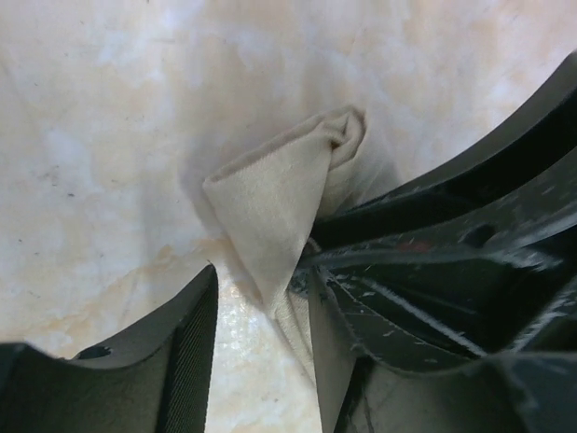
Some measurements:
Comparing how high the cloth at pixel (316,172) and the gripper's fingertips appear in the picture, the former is higher.
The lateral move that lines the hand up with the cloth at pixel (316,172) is 22 mm right.
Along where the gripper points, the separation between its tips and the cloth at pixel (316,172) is 42 mm.
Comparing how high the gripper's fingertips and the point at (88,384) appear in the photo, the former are higher.
